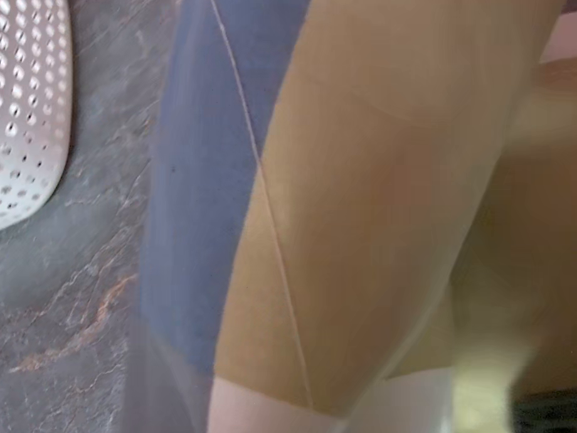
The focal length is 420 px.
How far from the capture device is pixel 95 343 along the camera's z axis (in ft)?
0.839

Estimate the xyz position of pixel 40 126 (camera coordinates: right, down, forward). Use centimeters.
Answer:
(-16.3, -5.5, 26.6)

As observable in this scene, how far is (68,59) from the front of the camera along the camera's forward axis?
30.2 centimetres

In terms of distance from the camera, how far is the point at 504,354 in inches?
6.60

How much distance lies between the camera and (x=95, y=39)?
1.037 feet

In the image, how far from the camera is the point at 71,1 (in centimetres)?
33.8

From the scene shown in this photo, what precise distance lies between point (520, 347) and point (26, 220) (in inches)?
12.84

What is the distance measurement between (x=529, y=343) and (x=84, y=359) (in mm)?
245

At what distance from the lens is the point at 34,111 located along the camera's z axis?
0.856 ft

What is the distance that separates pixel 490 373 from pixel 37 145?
0.914 ft

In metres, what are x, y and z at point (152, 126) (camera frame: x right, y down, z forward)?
(-0.090, -0.054, 0.274)

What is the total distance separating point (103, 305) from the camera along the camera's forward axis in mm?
259

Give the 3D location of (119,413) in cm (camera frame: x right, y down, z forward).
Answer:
(-10.2, 11.1, 23.6)

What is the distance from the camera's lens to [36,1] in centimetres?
28.1

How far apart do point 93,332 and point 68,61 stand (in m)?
0.183

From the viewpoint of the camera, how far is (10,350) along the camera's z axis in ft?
0.941
